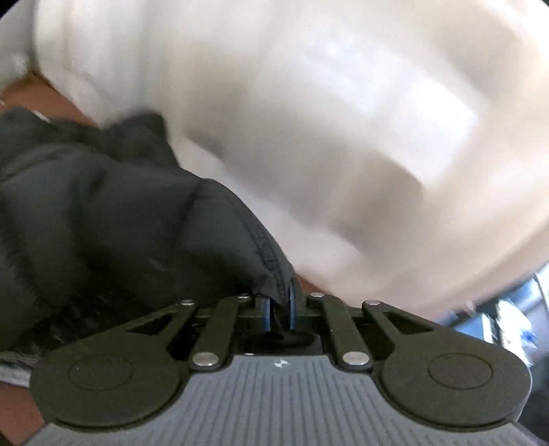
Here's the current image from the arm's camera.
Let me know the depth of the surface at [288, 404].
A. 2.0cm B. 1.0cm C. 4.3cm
C
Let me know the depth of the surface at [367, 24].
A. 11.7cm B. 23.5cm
B
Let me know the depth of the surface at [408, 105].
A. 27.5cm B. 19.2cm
A
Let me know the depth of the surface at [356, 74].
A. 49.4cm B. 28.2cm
B
